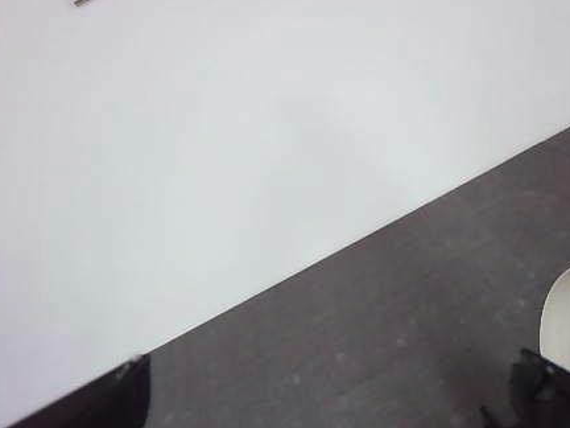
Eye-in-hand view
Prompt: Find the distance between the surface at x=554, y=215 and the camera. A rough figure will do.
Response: I'd estimate 79 centimetres.

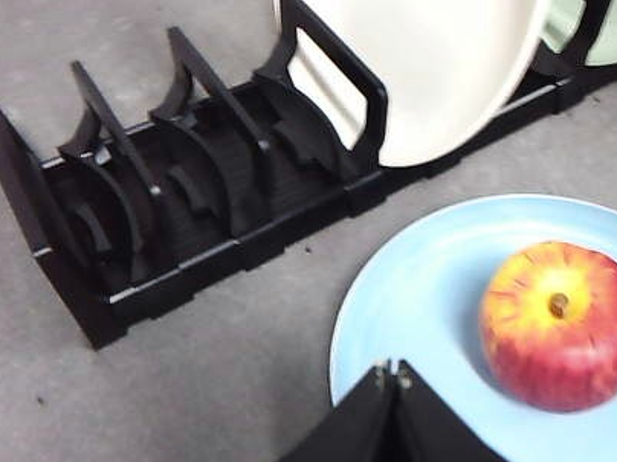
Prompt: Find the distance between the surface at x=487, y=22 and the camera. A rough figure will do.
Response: I'd estimate 33 centimetres.

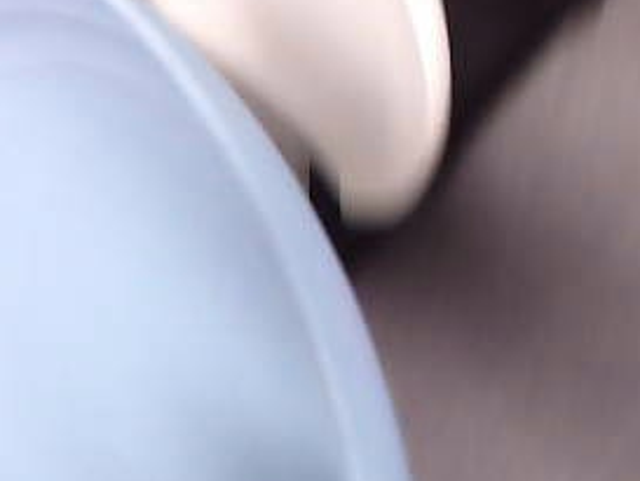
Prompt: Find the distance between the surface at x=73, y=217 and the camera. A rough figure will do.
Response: I'd estimate 19 centimetres.

